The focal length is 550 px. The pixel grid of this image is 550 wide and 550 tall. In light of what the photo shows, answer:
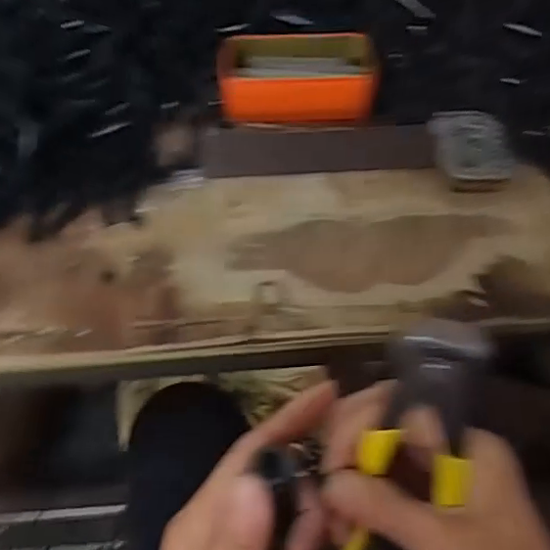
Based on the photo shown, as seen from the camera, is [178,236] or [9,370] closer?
[9,370]

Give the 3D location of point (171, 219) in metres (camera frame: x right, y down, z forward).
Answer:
(-0.089, -0.048, 0.473)

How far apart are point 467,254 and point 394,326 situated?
0.094 metres

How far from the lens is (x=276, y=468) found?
0.225 meters

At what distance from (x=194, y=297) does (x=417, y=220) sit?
0.653 ft

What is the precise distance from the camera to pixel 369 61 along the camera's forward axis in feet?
1.790

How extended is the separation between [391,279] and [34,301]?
0.940 ft

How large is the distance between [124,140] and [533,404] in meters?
0.662

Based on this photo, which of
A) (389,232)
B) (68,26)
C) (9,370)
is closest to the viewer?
(9,370)

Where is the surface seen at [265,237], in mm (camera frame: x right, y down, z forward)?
(-8, -32, 466)

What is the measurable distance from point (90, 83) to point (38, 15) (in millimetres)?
88

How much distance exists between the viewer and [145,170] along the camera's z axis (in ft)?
1.639

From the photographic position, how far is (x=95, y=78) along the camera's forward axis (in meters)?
0.515

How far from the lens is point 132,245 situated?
18.20 inches

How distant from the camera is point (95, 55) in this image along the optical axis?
0.535 m

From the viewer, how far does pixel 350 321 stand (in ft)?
1.411

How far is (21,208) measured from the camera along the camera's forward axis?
0.471 meters

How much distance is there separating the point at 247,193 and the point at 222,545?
1.070ft

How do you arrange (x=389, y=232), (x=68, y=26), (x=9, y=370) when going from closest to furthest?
(x=9, y=370)
(x=389, y=232)
(x=68, y=26)

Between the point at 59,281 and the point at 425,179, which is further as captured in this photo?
the point at 425,179

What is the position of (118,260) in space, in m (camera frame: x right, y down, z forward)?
(-0.130, -0.012, 0.455)

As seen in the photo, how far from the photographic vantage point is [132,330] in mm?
422

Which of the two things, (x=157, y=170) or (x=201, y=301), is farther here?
(x=157, y=170)
